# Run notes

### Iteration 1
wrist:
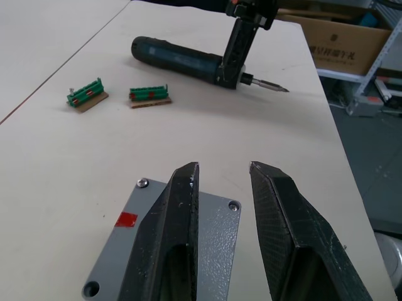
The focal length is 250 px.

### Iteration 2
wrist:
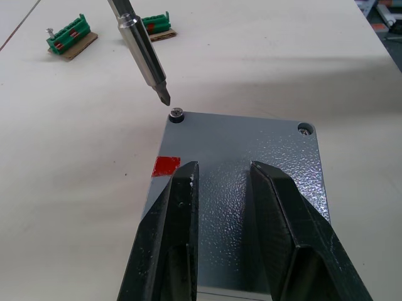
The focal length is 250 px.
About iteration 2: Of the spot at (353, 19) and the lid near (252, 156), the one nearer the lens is the lid near (252, 156).
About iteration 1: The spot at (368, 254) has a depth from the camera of 20 centimetres.
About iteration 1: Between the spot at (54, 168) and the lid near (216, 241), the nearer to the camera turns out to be the lid near (216, 241).
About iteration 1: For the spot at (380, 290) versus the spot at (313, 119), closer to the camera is the spot at (380, 290).
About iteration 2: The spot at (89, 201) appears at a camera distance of 15 centimetres.
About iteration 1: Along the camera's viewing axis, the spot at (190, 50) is 35 centimetres out.
